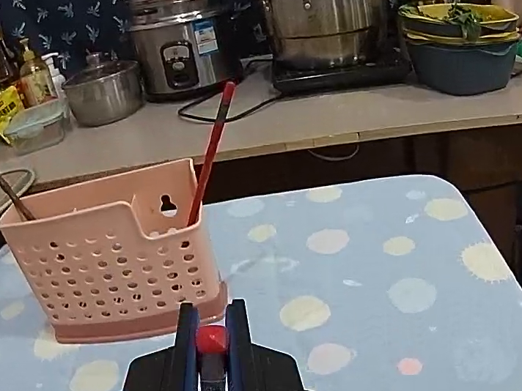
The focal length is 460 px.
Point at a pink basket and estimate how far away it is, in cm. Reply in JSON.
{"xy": [111, 261], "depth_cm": 39.2}
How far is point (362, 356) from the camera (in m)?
0.34
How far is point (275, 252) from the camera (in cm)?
50.1
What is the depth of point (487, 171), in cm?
77.4
